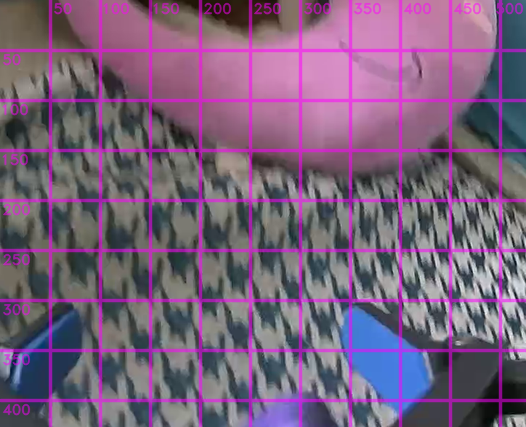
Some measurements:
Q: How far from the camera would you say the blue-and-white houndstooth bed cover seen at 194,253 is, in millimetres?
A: 276
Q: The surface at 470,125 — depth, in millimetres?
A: 446
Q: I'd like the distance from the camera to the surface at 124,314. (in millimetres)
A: 247
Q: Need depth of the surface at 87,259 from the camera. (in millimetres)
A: 248
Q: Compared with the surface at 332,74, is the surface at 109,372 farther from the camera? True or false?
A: False
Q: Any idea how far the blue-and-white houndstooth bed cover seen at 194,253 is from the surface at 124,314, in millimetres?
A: 50
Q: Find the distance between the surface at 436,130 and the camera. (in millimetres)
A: 339
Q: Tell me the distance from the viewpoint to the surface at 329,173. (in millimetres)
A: 328
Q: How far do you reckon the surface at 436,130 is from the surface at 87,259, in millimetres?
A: 230
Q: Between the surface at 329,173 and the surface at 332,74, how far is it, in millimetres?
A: 60
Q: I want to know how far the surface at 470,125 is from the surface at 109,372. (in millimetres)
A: 363
